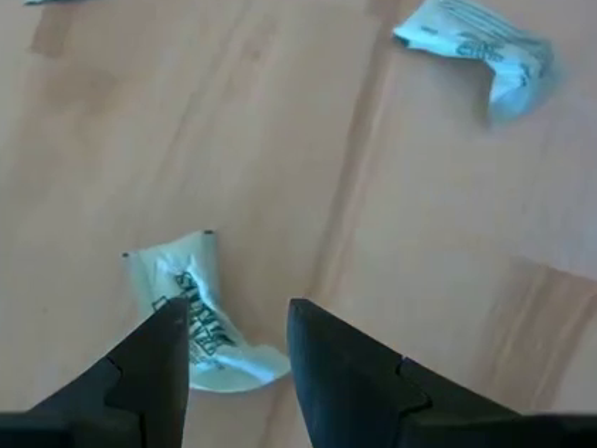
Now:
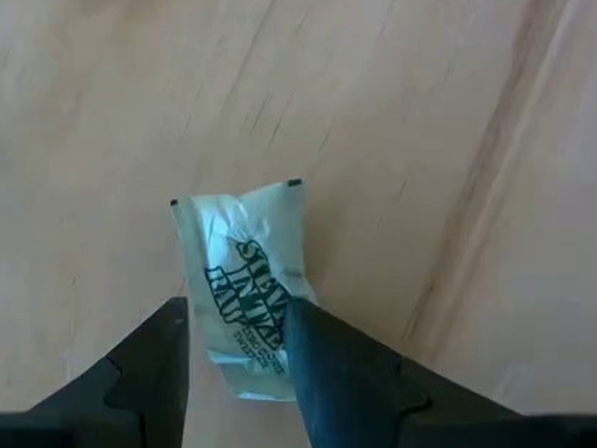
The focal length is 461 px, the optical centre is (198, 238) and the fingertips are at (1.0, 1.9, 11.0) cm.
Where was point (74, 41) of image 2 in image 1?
[43, 133]
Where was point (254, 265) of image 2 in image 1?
[189, 293]
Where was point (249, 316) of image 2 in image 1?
[191, 330]
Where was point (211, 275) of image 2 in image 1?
[152, 306]
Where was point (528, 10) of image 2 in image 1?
[357, 110]
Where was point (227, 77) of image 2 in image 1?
[157, 165]
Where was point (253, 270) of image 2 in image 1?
[188, 296]
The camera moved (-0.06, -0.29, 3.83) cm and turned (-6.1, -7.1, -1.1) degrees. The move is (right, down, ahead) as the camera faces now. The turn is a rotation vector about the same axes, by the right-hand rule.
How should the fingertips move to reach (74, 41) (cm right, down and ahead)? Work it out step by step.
Same point in image 1: (43, 133)
Lens distortion: small
Without the rotation = (43, 133) rotated by (6.1, 7.1, 1.1) degrees = (103, 82)
Shift in y = 82 − 41 = 41 px
Pixels from centre = 82 − 238 = -156 px
Depth = (focal length × move down − pixels from centre × move ahead) ÷ shift = (461 × (-0.29) − (-156) × 3.83) ÷ 41 = (-133.69 − (-597.48)) ÷ 41 = 463.79 ÷ 41 = 11.3 cm
Right of the camera = (x − centre x) × depth ÷ focal length = (74 − 198) × 11.3 ÷ 461 = -3.0 cm
Down from the camera = (y − centre y) × depth ÷ focal length = (41 − 238) × 11.3 ÷ 461 = -4.8 cm
From the fingertips = (right, down, depth) − fingertips = (-3.0, -4.8, 11.3) − (1.0, 1.9, 11.0) = (-4.0, -6.7, 0.3) cm
Between the fingers? no
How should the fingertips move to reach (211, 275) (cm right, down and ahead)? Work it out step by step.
Same point in image 1: (152, 306)
Lens distortion: small
Without the rotation = (152, 306) rotated by (6.1, 7.1, 1.1) degrees = (209, 256)
Shift in y = 256 − 275 = -19 px
Pixels from centre = 256 − 238 = 18 px
Depth = (focal length × move down − pixels from centre × move ahead) ÷ shift = (461 × (-0.29) − 18 × 3.83) ÷ (-19) = (-133.69 − 68.94) ÷ (-19) = -202.63 ÷ (-19) = 10.7 cm
Right of the camera = (x − centre x) × depth ÷ focal length = (211 − 198) × 10.7 ÷ 461 = 0.3 cm
Down from the camera = (y − centre y) × depth ÷ focal length = (275 − 238) × 10.7 ÷ 461 = 0.9 cm
From the fingertips = (right, down, depth) − fingertips = (0.3, 0.9, 10.7) − (1.0, 1.9, 11.0) = (-0.7, -1.0, -0.3) cm
Between the fingers? maybe
